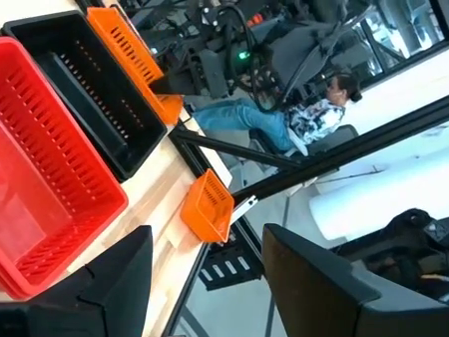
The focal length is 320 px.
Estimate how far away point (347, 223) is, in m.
4.710
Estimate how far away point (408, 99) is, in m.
4.111
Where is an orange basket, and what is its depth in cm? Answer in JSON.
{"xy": [209, 204], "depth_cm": 80.7}
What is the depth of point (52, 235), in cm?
25.9
